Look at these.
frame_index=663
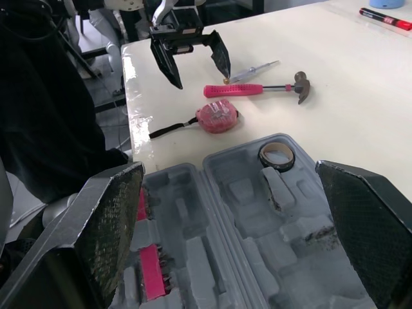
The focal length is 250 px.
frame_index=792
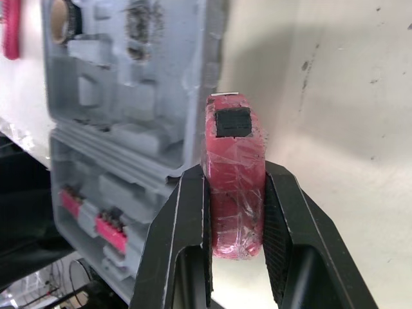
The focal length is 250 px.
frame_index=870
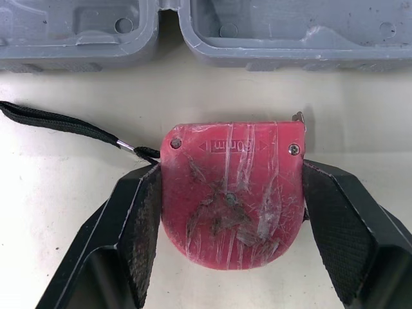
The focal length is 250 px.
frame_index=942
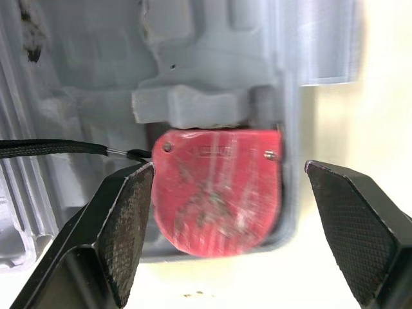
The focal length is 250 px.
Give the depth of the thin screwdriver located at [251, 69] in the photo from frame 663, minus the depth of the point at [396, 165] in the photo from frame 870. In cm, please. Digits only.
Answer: 36.8
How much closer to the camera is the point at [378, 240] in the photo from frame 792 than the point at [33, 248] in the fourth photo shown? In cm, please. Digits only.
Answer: 2.4
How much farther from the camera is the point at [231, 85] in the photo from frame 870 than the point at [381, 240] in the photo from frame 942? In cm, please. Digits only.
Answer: 5.0
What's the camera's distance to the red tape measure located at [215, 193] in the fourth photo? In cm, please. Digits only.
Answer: 11.2
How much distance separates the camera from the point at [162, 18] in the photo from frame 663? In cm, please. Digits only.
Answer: 35.5
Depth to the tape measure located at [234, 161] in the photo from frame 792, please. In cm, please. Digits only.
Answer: 7.4
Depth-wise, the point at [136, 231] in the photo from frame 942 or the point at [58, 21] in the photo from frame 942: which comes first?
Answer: point at [136, 231] in the photo from frame 942
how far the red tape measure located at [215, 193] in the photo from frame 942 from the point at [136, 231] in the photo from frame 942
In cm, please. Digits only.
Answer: 4.4
